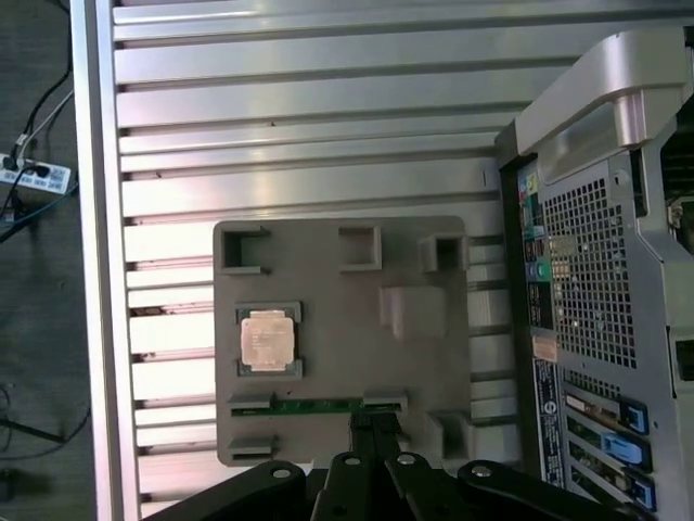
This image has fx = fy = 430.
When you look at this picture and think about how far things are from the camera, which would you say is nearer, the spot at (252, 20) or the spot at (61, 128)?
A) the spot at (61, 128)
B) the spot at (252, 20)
B
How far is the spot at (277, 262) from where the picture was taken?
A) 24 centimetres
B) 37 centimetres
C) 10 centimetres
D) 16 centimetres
B
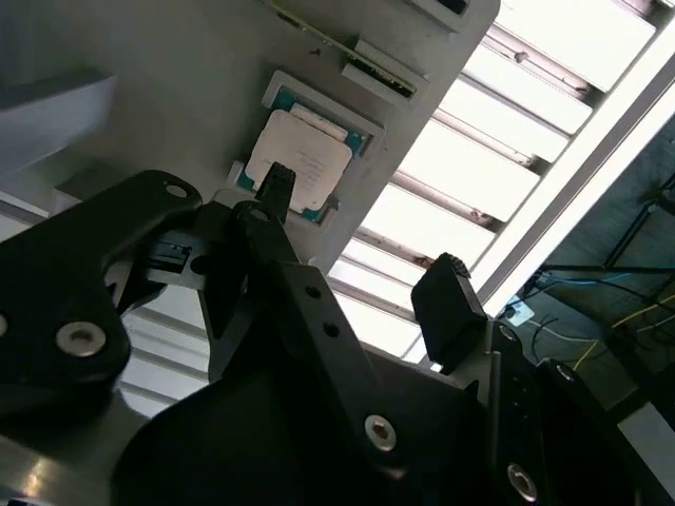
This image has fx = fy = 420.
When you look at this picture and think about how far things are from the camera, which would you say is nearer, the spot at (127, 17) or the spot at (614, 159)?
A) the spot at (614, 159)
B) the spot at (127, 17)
B
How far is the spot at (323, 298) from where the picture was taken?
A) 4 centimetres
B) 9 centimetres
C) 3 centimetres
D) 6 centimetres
B
